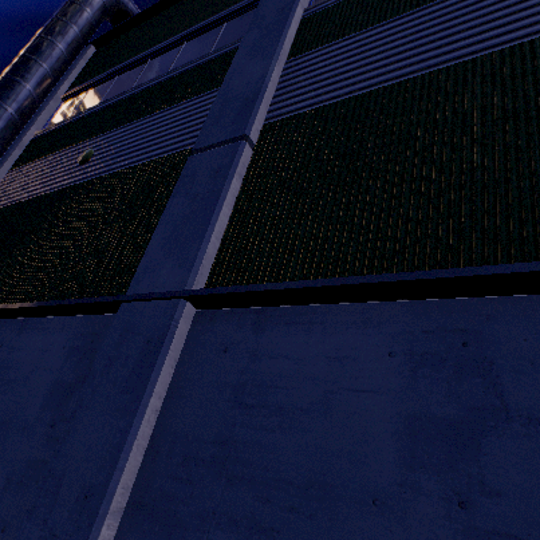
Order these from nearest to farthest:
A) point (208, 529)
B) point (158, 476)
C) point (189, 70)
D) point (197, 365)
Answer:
point (208, 529), point (158, 476), point (197, 365), point (189, 70)

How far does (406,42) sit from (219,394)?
485 cm

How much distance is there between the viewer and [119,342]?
4.40 m

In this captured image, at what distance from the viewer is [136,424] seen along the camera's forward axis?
12.0 ft

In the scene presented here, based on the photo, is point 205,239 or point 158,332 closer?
point 158,332

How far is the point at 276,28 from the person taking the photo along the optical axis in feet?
24.0

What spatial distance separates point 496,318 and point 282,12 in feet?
21.7

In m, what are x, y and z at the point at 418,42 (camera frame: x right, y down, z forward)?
(1.76, -2.71, 5.55)

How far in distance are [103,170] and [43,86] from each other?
440cm

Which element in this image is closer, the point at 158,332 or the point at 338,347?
the point at 338,347

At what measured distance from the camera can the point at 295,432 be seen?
3179 mm

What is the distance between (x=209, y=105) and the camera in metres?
7.33

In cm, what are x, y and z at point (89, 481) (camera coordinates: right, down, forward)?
(-157, 184, 347)

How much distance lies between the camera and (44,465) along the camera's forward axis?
410cm

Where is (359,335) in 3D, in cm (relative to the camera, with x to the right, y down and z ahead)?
(70, 54, 345)

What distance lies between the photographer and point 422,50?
17.8 ft

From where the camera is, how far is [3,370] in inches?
216

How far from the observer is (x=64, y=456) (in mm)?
3767

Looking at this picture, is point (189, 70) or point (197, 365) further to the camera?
point (189, 70)

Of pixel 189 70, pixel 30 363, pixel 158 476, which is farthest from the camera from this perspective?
pixel 189 70

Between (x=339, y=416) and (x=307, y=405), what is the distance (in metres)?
0.27

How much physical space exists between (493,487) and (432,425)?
47 centimetres

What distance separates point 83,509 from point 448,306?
334 cm
